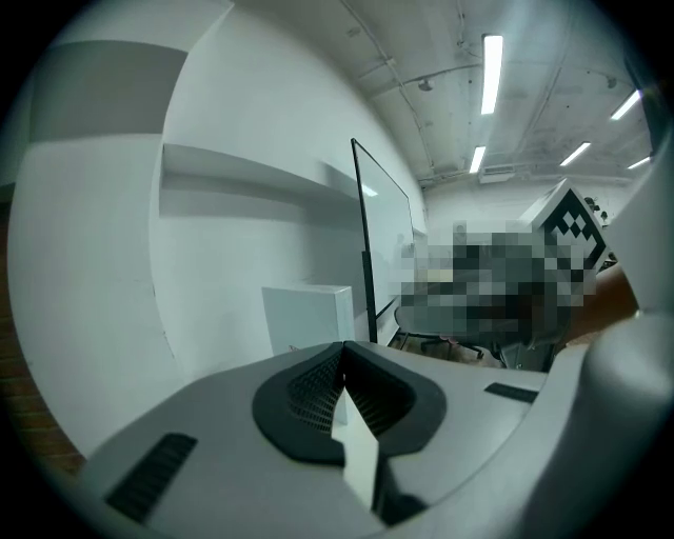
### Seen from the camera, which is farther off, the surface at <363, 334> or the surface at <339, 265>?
the surface at <363, 334>

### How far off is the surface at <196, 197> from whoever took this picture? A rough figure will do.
39 cm

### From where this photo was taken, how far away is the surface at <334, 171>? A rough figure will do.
75 cm

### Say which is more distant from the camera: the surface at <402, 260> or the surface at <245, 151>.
the surface at <402, 260>

